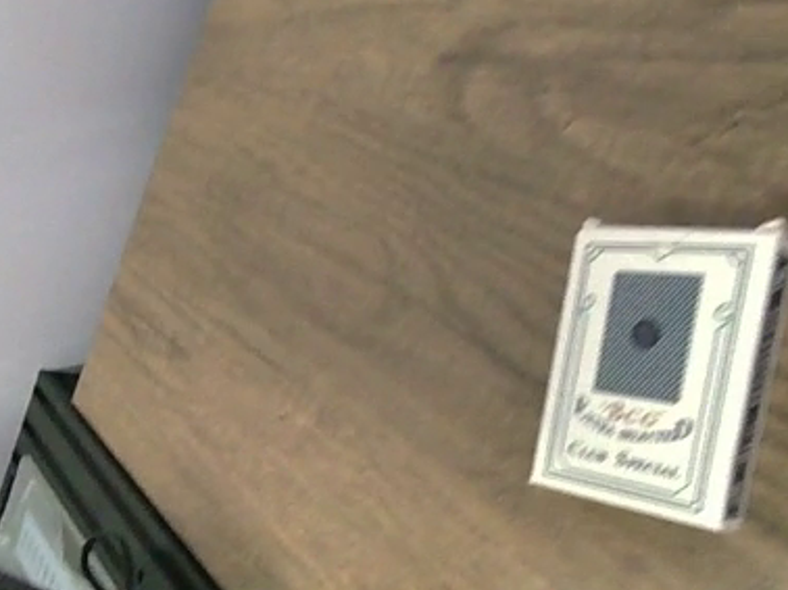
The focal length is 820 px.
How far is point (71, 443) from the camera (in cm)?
57.3
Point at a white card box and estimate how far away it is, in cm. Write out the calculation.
Location: (672, 315)
Edges: (633, 509), (689, 229)
Size in the image = sqrt((689 - 633)^2 + (509 - 229)^2) = 286 px
True size ≈ 8.9 cm
Distance from the camera = focal length * true size / size in the image = 820 * 8.9 / 286 = 25.5 cm
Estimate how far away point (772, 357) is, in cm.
24.5
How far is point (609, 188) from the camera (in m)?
0.292
